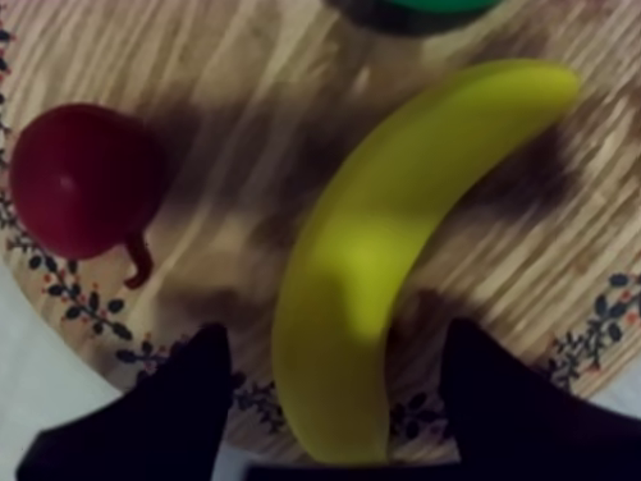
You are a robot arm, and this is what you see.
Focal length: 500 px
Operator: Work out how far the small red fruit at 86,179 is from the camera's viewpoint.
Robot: 13.7 centimeters
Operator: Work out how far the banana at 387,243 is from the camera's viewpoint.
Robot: 14.0 centimeters
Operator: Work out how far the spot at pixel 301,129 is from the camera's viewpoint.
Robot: 17.0 centimeters
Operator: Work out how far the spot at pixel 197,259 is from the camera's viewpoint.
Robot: 18.5 centimeters
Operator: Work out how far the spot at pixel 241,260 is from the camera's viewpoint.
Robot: 18.3 centimeters
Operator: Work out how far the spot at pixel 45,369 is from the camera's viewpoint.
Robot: 21.0 centimeters
